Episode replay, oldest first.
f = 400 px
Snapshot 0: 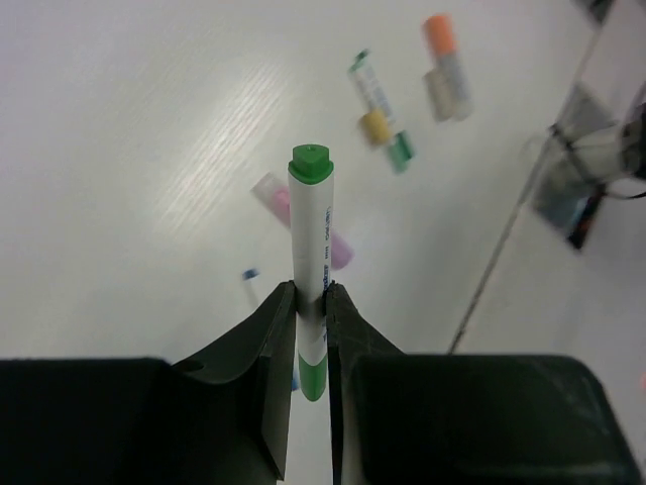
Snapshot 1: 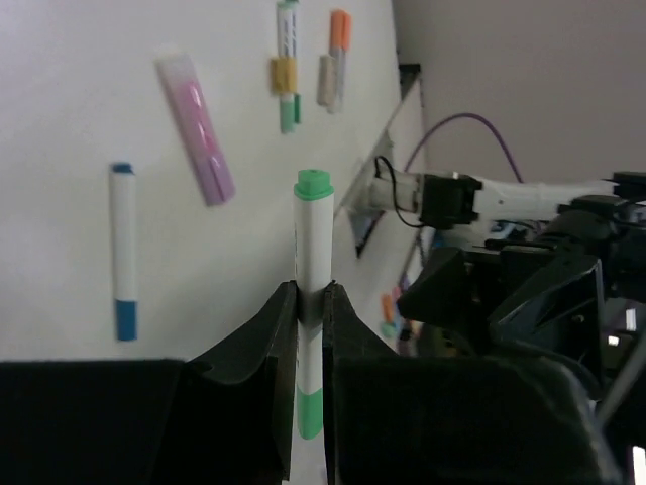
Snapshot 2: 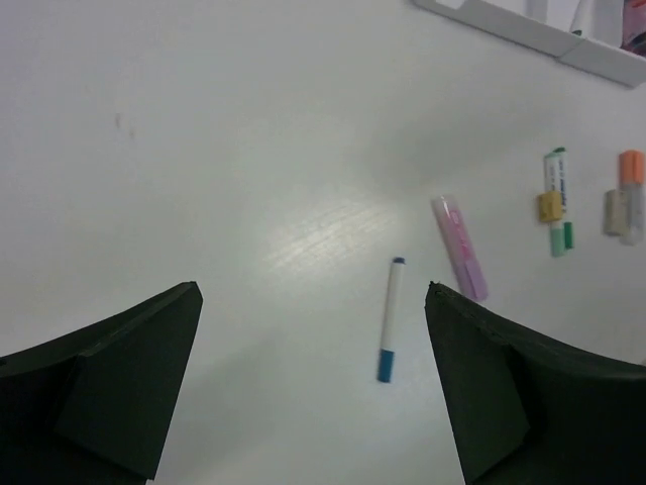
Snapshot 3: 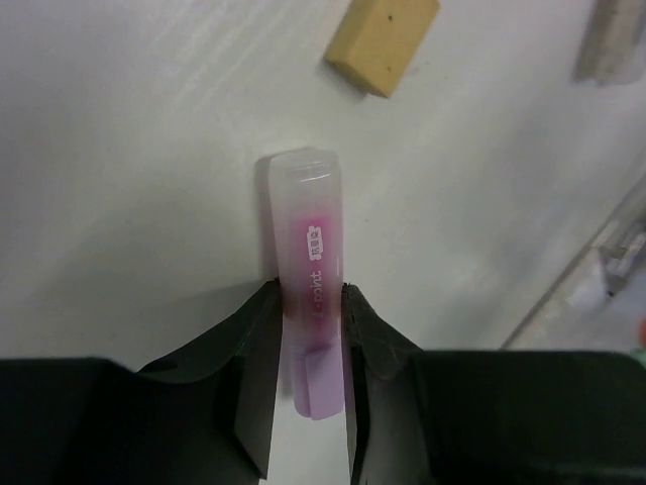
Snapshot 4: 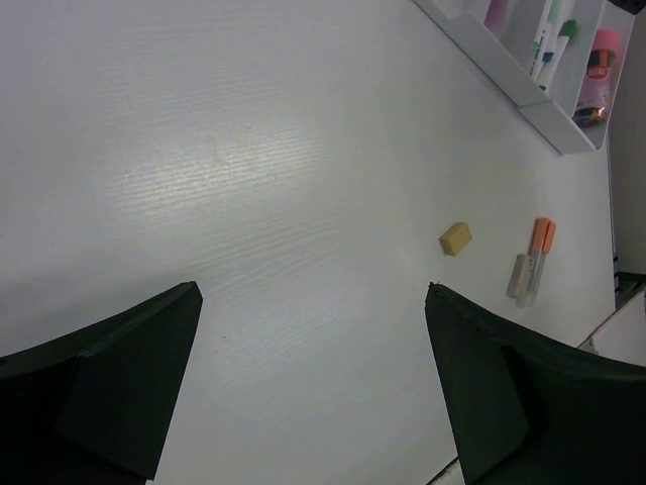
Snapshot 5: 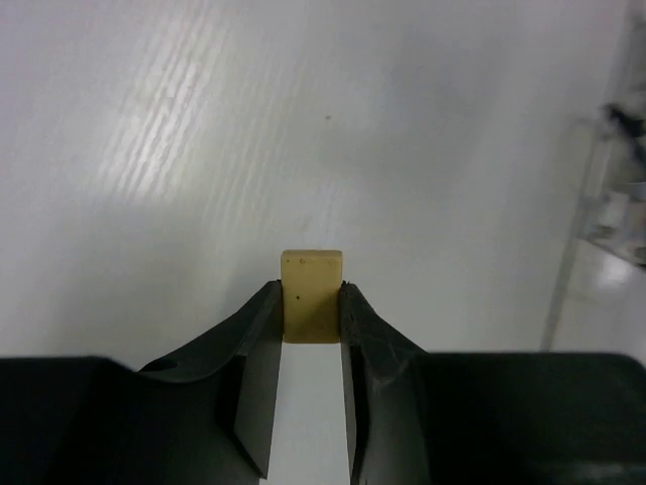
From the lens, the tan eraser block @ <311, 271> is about 14.0 cm away.
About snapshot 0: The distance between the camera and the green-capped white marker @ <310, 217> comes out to 11.3 cm.
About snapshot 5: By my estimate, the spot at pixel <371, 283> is 24.0 cm from the camera.
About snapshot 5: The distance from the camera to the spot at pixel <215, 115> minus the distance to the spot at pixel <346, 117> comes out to -3.0 cm.
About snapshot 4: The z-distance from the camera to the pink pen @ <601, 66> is 50.3 cm.
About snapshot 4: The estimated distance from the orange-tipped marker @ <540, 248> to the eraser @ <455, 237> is 16.7 cm.
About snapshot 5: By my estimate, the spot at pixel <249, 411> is 8.6 cm from the camera.
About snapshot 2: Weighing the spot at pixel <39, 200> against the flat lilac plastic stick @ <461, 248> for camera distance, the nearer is the spot at pixel <39, 200>.
